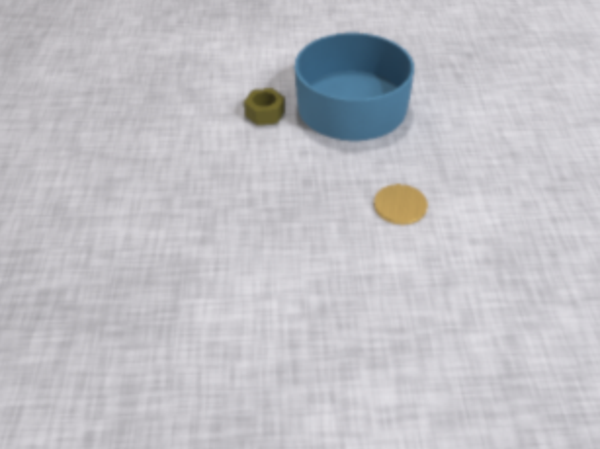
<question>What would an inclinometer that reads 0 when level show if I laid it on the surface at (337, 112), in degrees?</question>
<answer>~88 degrees</answer>
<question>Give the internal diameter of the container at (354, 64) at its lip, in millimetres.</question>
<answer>~49 millimetres</answer>
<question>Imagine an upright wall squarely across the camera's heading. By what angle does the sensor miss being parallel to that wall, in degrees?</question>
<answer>~47 degrees</answer>
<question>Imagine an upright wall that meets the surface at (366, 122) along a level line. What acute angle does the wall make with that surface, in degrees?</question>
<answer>~3 degrees</answer>
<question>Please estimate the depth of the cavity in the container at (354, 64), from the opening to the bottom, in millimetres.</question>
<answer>~20 millimetres</answer>
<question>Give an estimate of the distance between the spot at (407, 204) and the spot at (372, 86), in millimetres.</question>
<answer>~75 millimetres</answer>
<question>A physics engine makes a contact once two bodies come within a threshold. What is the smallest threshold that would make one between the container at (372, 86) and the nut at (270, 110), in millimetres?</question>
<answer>~5 millimetres</answer>
